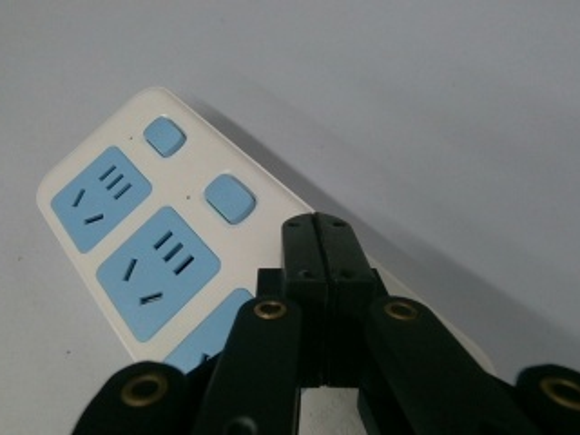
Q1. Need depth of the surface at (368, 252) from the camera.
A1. 14.3 cm

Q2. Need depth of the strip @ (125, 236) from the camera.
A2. 13.3 cm

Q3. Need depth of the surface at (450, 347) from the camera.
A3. 6.3 cm

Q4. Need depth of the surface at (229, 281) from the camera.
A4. 11.7 cm

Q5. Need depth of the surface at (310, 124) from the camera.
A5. 17.1 cm

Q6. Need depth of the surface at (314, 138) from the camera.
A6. 16.8 cm

